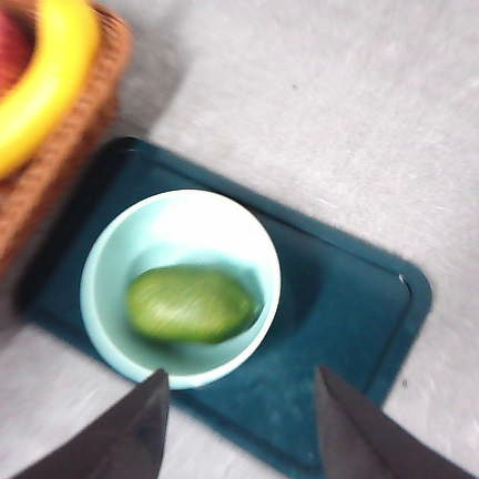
To grasp the dull green avocado near (177, 304), what opening width is needed? I need it in inches.

Roughly 1.8 inches.

What's the depth of the dull green avocado near (177, 304) in this frame? I need it in inches.

Roughly 11.9 inches.

What distance separates the teal bowl near (172, 227) from the camera? I need it in inches.

Roughly 13.4 inches.

Please estimate how far the tray near (355, 302) lies from the teal bowl near (172, 227). I need it in inches.

Roughly 5.3 inches.

Whats the length of the dull green avocado near (177, 304)
I need it in inches.

Roughly 3.2 inches.

